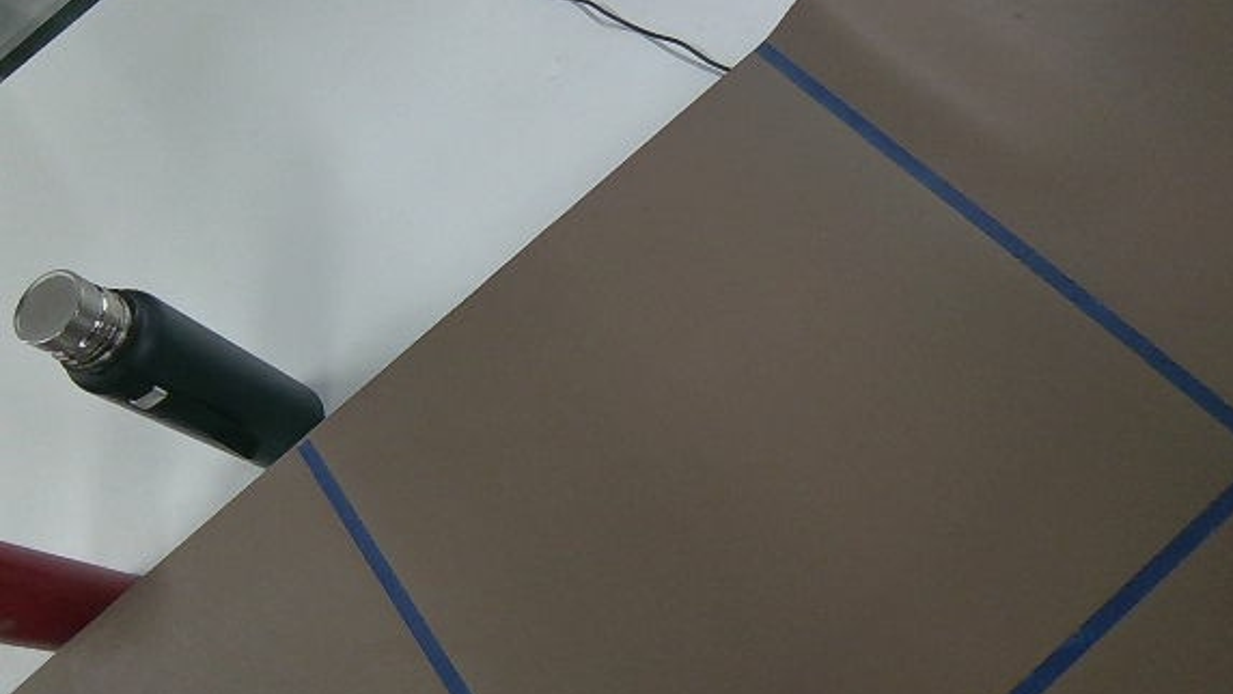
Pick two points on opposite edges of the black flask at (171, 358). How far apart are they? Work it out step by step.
Physical size ≈ 6.7 cm
Opposite edges: (143, 413), (191, 319)
Size in the image = sqrt((191 - 143)^2 + (413 - 319)^2) = 106 px
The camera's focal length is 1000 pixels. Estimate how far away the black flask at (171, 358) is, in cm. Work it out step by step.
Depth = focal length * physical size / size in the image = 1000 * 6.7 / 106 = 63.2 cm
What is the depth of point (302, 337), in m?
0.820
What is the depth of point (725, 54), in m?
0.815
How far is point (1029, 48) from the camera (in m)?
0.624
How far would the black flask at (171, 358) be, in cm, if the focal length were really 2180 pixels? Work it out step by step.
Depth = focal length * physical size / size in the image = 2180 * 6.7 / 106 = 137.8 cm
